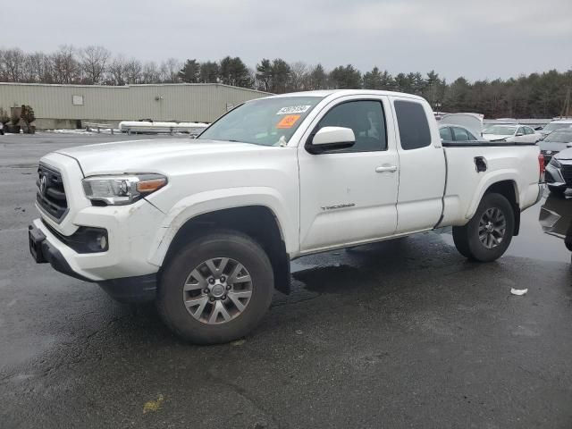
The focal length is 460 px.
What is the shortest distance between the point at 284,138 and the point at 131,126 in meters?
37.0

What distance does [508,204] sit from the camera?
5.64 m

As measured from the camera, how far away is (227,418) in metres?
2.63

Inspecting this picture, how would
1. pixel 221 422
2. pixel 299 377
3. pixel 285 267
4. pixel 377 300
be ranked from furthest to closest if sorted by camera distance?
1. pixel 377 300
2. pixel 285 267
3. pixel 299 377
4. pixel 221 422

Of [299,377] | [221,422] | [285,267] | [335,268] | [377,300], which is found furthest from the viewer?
[335,268]

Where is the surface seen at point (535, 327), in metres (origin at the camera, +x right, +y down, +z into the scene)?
(2.13, 0.96, 3.95)

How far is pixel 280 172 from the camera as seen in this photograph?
3596mm

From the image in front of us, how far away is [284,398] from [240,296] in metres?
0.89

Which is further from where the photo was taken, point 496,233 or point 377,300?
point 496,233

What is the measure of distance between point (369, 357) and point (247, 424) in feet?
3.76

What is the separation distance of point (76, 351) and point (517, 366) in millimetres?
3150

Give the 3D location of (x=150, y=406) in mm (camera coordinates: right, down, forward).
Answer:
(-796, 1126, 2725)

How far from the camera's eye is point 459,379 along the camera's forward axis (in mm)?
3084

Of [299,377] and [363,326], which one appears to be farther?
[363,326]

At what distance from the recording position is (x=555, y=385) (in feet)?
9.95

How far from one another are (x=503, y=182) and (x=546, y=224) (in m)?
0.69

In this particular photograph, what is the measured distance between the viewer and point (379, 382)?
304 cm

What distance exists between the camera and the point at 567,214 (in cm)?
522

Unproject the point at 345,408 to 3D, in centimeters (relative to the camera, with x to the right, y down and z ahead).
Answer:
(35, 115, 274)

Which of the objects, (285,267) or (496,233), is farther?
(496,233)

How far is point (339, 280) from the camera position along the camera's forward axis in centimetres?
512

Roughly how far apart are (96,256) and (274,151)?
59.8 inches

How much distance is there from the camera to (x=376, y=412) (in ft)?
8.90
